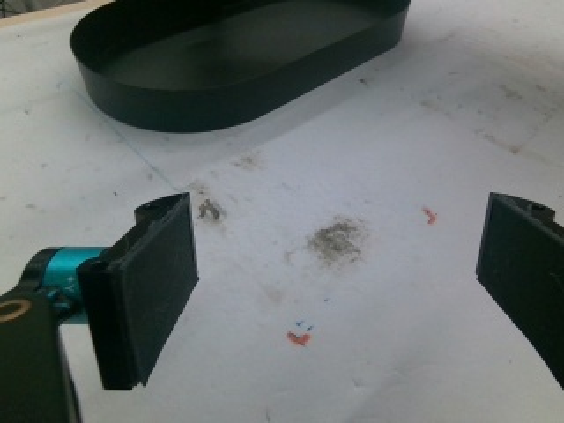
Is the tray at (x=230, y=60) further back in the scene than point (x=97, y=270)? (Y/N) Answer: Y
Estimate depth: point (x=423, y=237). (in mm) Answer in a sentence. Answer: Point (x=423, y=237) lies at roughly 193 millimetres from the camera.
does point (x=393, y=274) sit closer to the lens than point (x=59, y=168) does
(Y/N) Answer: Y
